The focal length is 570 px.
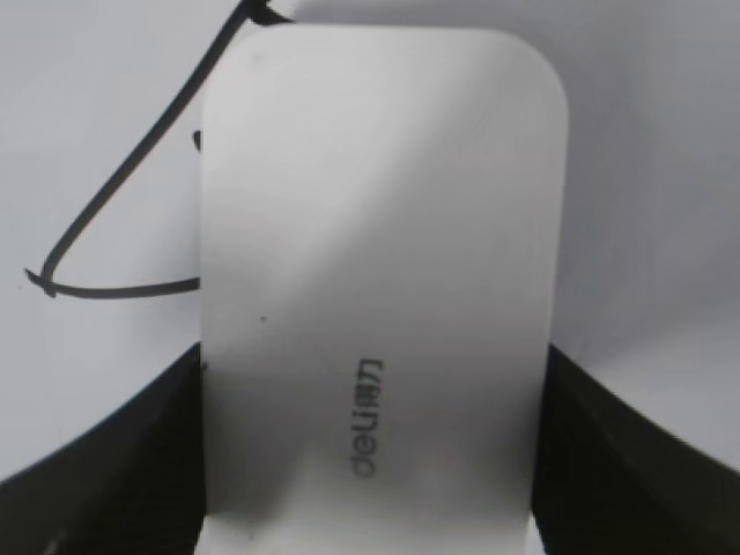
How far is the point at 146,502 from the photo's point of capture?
3.06 inches

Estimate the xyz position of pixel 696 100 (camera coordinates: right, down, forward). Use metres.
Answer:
(0.071, -0.034, 0.125)

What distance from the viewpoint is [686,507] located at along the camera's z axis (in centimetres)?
6.4

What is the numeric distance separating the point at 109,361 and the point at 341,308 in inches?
3.17

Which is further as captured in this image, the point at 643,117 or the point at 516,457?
the point at 643,117

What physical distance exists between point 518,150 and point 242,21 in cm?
6.7

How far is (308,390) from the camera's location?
0.330 ft

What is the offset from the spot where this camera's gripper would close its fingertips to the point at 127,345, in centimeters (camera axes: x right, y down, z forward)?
(-6.1, -0.3, 2.4)

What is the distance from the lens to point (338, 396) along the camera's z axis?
10.1cm

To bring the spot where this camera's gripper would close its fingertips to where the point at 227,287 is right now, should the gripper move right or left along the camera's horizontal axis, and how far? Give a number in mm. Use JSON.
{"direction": "left", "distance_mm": 24}

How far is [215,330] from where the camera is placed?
10.1 centimetres

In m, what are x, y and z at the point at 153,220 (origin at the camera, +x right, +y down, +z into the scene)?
(-0.052, -0.009, 0.135)

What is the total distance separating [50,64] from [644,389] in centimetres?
16.0

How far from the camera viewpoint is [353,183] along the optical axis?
0.095 metres

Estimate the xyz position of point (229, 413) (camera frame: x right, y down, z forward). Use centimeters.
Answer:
(-2.6, 2.8, 10.2)

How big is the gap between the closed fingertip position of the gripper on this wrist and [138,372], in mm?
64

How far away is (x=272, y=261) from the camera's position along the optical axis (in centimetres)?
9.8

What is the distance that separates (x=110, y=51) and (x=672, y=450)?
13.1 cm

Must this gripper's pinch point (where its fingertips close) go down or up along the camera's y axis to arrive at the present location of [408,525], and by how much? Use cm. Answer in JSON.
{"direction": "down", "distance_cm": 2.3}

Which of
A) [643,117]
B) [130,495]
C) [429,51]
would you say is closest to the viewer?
[130,495]

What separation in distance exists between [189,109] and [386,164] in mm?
57

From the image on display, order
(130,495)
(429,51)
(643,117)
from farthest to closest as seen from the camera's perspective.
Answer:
(643,117) → (429,51) → (130,495)

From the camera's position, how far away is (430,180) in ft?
0.310

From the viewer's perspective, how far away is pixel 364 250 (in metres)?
0.097

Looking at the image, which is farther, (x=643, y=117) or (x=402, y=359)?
(x=643, y=117)

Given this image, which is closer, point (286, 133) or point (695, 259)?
point (286, 133)

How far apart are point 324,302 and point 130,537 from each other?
0.144 feet
